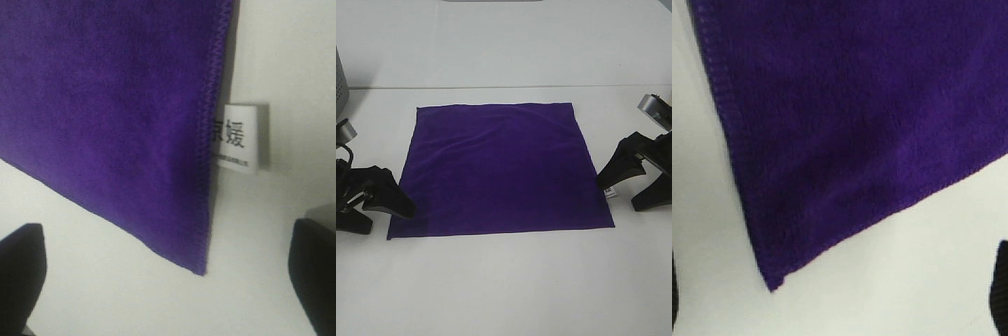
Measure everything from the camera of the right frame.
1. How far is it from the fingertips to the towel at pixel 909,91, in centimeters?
approx. 7.3 cm
